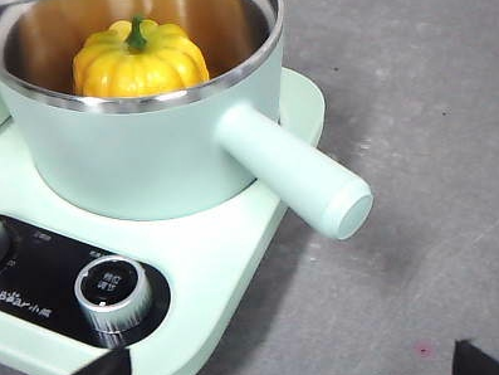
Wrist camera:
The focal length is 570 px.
- Is the gripper's horizontal pixel coordinate larger or smaller than the yellow-orange pumpkin's, when x is measured from the right edge of the camera image?
Options: smaller | larger
- smaller
- For a grab at the centre of this view, which way would the grab be too far relative to the yellow-orange pumpkin, right or left?
Options: right | left
- right
